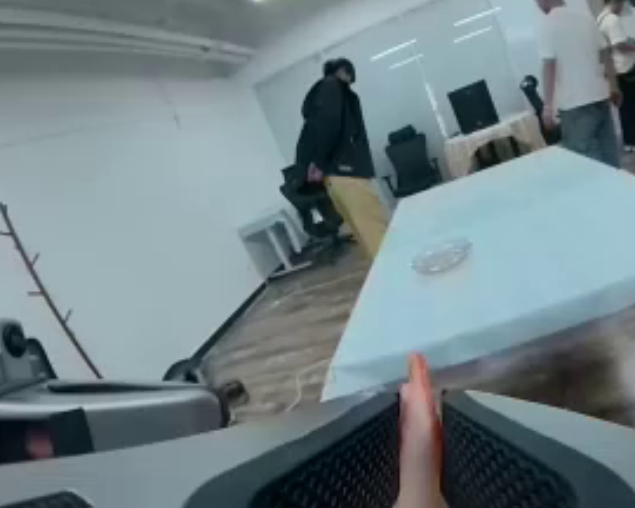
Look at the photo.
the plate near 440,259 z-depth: 0.795 meters.
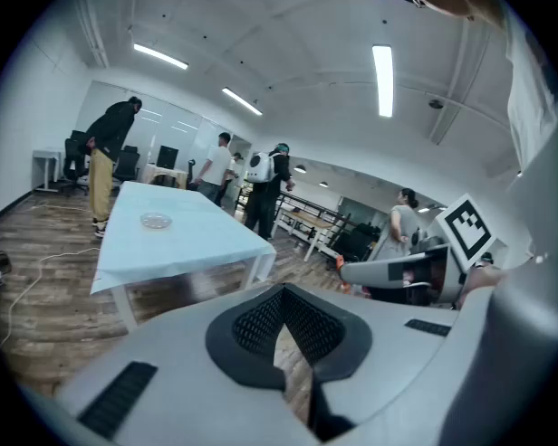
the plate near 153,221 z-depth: 0.517 meters.
